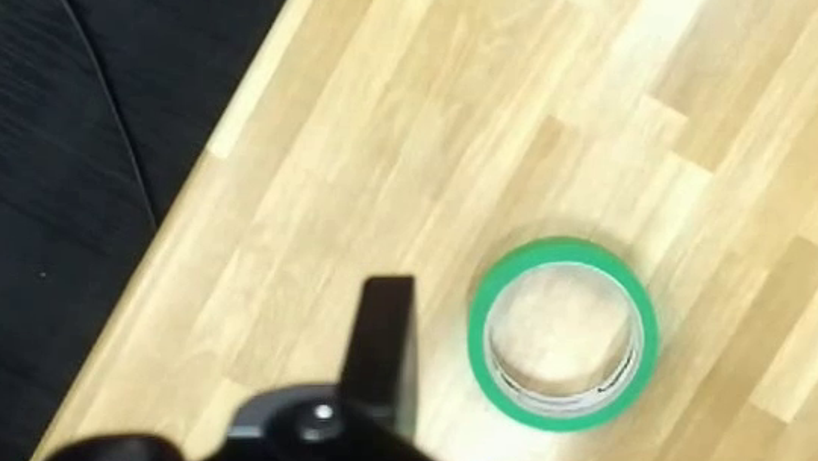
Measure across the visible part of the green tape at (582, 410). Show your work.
True size ~ 10.2 cm
Opposite edges: (563, 237), (563, 431)
Size in pixels = 431 - 237 = 194 px
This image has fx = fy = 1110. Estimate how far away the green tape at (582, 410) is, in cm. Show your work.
Distance from the camera = focal length * true size / size in pixels = 1110 * 10.2 / 194 = 58.4 cm
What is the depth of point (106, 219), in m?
1.344
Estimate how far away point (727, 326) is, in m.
0.600
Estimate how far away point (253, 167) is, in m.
0.583
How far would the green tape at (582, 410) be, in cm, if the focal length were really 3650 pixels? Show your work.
Distance from the camera = focal length * true size / size in pixels = 3650 * 10.2 / 194 = 191.9 cm
